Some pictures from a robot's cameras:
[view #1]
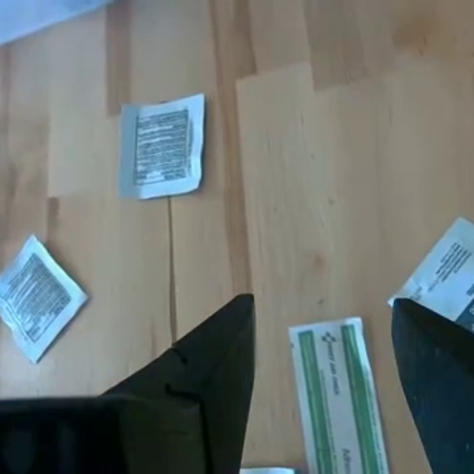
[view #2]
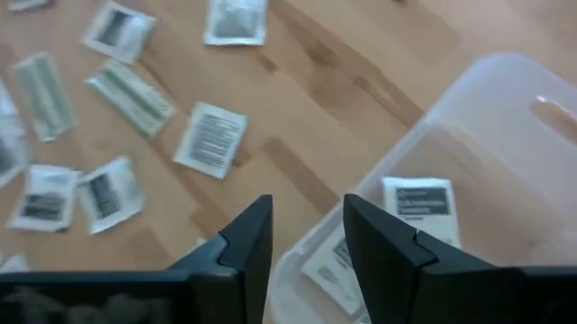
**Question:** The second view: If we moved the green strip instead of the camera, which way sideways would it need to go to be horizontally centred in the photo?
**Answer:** Right.

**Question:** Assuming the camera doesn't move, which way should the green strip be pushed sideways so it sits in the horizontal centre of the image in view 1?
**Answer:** Left.

